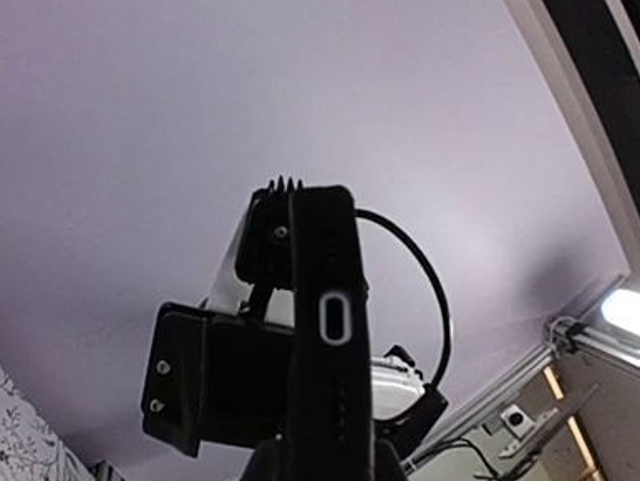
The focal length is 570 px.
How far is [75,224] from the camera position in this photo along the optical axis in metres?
0.72

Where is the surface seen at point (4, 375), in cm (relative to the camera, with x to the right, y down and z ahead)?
(-41.4, 18.8, 65.7)

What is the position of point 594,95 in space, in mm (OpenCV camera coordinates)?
(1369, -694, 2519)

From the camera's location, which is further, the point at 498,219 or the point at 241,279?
the point at 498,219

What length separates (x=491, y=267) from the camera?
35.05 inches

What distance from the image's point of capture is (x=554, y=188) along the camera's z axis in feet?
2.96

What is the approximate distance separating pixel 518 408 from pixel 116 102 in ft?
2.65

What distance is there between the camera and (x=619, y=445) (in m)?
4.32

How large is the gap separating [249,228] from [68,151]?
533 mm

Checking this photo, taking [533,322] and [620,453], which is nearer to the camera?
[533,322]

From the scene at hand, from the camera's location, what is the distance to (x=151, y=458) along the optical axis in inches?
31.43

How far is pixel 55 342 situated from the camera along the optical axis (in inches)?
28.79

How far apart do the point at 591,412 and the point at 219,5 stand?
4946 mm

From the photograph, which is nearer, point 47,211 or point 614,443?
point 47,211

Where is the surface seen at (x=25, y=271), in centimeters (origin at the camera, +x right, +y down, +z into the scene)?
(-40.2, 5.0, 70.6)

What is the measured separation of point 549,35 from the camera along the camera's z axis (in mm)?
2421

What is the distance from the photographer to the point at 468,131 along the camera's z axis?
0.84 m

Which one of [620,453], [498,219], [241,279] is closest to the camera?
[241,279]

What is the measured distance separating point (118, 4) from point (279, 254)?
1.875 ft

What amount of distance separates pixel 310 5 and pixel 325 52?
71mm

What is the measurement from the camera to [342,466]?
0.08m

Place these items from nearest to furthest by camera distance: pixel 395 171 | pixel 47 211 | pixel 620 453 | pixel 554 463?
pixel 47 211
pixel 395 171
pixel 620 453
pixel 554 463

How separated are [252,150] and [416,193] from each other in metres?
0.25
